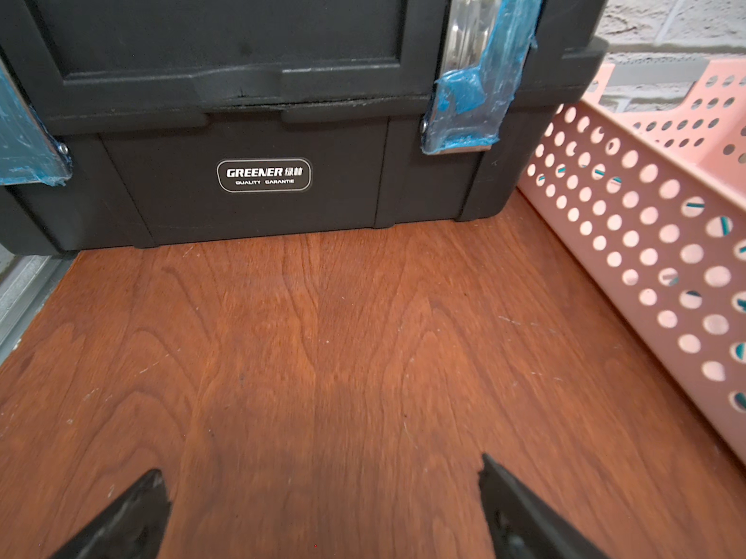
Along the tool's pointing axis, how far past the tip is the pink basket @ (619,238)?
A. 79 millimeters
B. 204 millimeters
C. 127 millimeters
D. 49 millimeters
C. 127 millimeters
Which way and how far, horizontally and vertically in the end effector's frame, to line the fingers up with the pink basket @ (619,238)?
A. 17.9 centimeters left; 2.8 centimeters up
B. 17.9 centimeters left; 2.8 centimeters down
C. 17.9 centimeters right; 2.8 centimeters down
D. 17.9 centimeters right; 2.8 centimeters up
D. 17.9 centimeters right; 2.8 centimeters up
